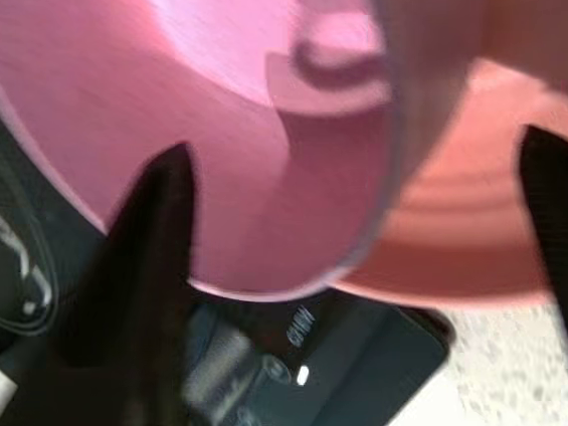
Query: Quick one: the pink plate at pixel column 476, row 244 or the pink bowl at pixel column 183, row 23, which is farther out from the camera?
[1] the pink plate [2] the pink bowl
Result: 2
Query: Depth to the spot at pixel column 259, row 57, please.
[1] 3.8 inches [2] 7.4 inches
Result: 2
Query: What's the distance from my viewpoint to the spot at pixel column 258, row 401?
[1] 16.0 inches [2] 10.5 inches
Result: 2
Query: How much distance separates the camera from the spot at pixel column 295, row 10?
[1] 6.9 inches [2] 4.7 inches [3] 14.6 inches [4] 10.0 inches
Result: 1
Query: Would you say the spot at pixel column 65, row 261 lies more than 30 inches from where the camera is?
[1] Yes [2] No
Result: 2
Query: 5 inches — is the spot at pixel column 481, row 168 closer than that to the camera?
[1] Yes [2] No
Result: 2
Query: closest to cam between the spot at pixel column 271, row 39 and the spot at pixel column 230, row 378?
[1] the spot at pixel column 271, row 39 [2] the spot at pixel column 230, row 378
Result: 1
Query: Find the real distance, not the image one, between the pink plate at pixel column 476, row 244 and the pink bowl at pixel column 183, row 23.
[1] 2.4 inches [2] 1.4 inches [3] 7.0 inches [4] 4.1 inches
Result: 4
